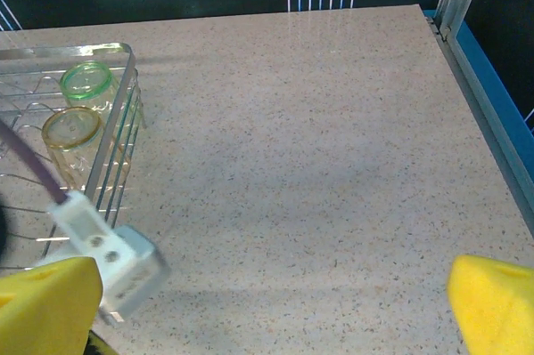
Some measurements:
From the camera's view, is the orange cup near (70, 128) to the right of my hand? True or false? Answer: False
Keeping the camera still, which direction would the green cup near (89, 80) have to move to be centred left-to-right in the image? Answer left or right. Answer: Right
